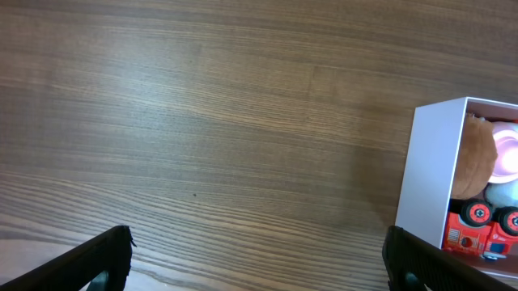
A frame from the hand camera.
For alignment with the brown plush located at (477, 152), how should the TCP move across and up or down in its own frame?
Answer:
24.6 centimetres to the right / 6.3 centimetres down
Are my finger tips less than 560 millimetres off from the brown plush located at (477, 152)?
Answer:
yes
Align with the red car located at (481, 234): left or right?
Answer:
right
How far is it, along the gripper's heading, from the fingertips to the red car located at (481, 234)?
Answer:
17.0 centimetres
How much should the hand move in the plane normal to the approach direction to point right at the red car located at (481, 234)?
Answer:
27.4 centimetres to the right / 16.6 centimetres down
